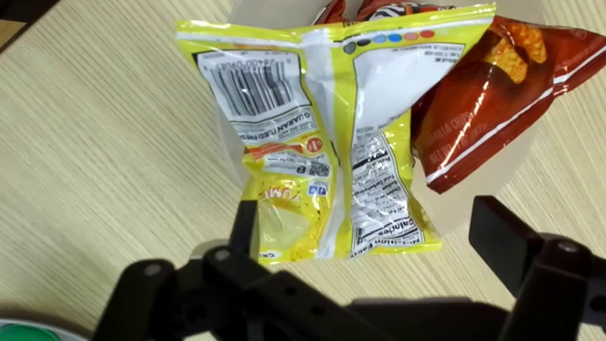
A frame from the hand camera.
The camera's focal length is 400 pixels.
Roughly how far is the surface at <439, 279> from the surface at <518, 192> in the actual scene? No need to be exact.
Looks like 11 centimeters.
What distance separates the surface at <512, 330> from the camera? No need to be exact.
8 centimeters or so.
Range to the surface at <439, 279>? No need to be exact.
Close to 38 centimeters.
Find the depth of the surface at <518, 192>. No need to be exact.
Approximately 37 centimeters.
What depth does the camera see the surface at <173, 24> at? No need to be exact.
28 centimeters or so.
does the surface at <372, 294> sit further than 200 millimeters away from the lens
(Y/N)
Y
